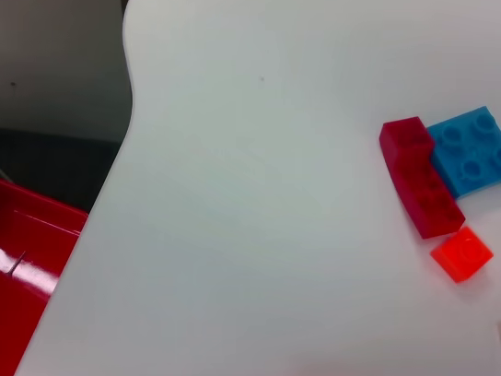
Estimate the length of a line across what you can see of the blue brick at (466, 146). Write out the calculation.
Physical size ≈ 3.1 cm
Endpoints: (455, 117), (482, 188)
Size in the image = √((482 - 455)² + (188 - 117)²) = 76 px
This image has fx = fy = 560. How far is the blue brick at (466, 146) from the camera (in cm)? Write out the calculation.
Distance = focal length · physical size / size in the image = 560 · 3.1 / 76 = 22.8 cm
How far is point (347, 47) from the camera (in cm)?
25.4
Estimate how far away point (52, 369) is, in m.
0.205
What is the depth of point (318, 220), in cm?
22.8
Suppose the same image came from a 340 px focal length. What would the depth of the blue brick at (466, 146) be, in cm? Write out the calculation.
Distance = focal length · physical size / size in the image = 340 · 3.1 / 76 = 13.9 cm
